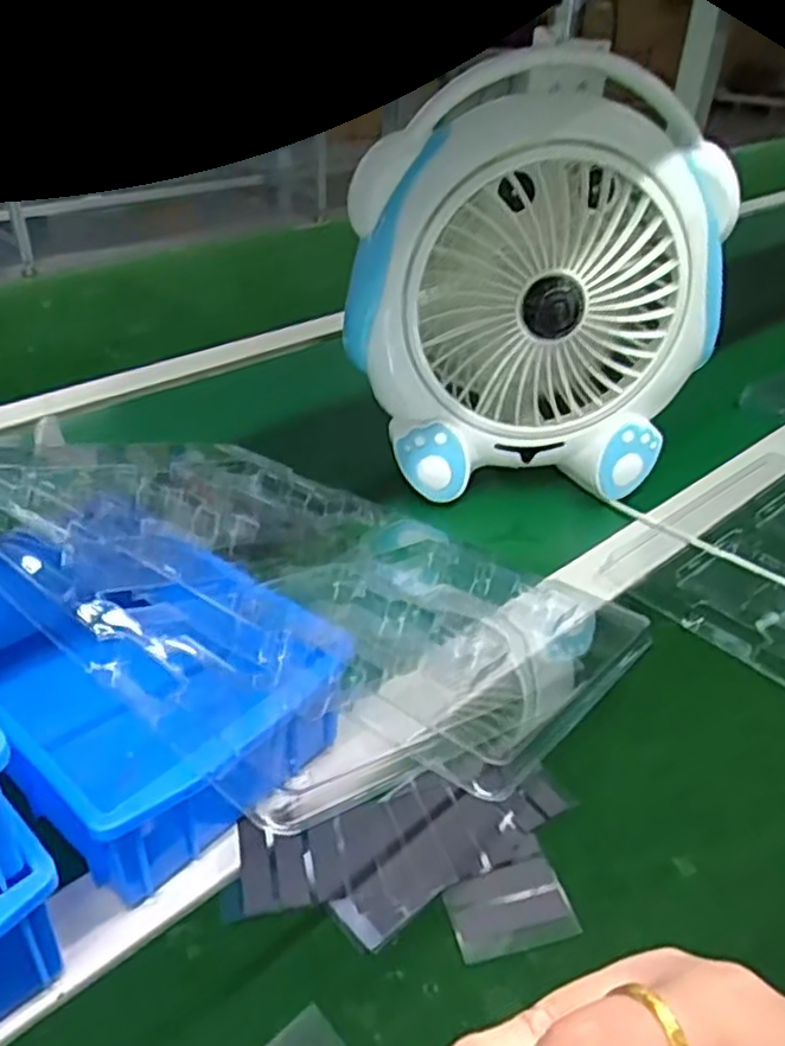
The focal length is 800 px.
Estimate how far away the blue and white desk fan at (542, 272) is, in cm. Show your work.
Edge pixels: (582, 39), (582, 488)
Physical size ≈ 31.0 cm
Apparent size = 488 − 39 = 449 px
Distance from the camera = focal length × physical size ÷ apparent size = 800 × 31.0 ÷ 449 = 55.2 cm
